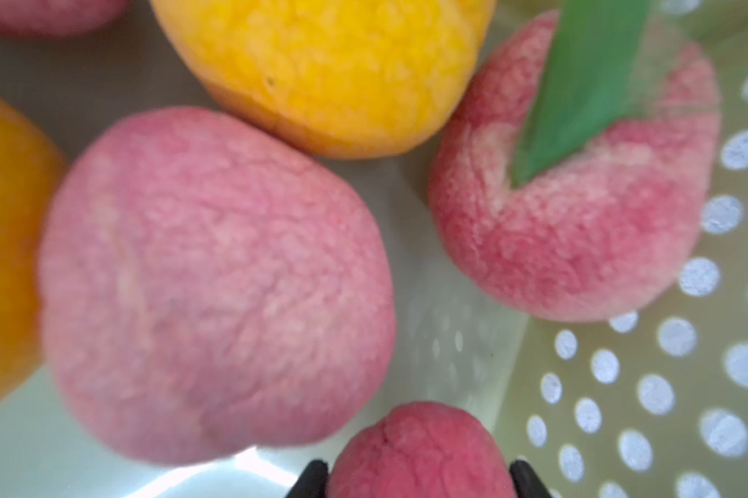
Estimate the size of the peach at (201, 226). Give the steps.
Real size ≈ 5.2 cm
Endpoints: (181, 107), (240, 449)
Size in the image = √((240 - 181)² + (449 - 107)²) = 347 px
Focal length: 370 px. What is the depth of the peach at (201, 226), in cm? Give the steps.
Depth = focal length × real size / size in the image = 370 × 5.2 / 347 = 5.5 cm
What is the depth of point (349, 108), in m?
0.06
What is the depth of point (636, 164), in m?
0.06
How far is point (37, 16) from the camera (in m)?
0.06
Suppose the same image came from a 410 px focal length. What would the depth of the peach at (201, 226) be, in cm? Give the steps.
Depth = focal length × real size / size in the image = 410 × 5.2 / 347 = 6.1 cm
